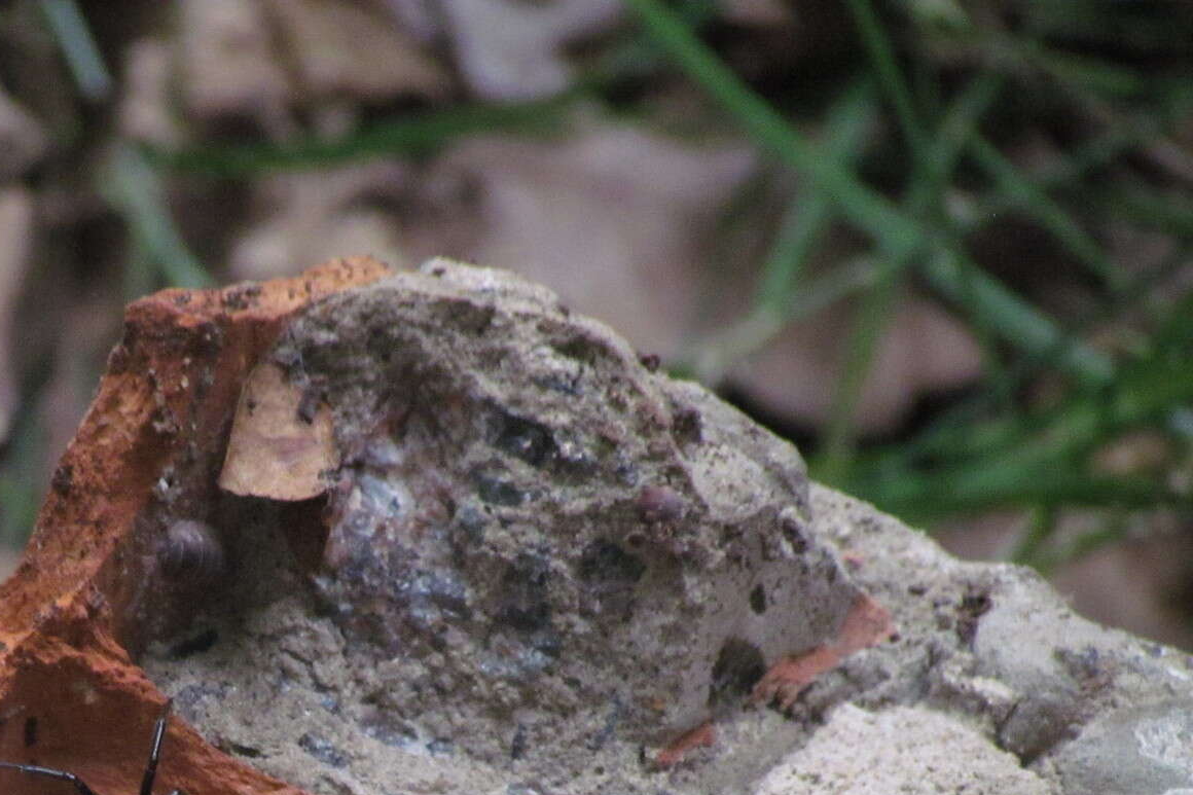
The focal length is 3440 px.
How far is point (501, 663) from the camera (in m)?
0.38
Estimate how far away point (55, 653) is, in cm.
37.4
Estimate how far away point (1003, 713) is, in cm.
38.4
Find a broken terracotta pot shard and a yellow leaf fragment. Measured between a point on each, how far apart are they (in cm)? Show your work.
Broken terracotta pot shard: pixel (43, 666), depth ≈ 37.5 cm
Yellow leaf fragment: pixel (280, 441), depth ≈ 38.3 cm
Gap across the image ≈ 3.6 cm
Depth gap = 38.3 − 37.5 = 0.8 cm
Distance = √(gap across the image² + depth gap²) = √(3.6² + 0.8²) = 3.7 cm
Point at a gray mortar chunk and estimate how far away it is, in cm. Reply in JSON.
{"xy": [511, 574], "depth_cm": 38.0}
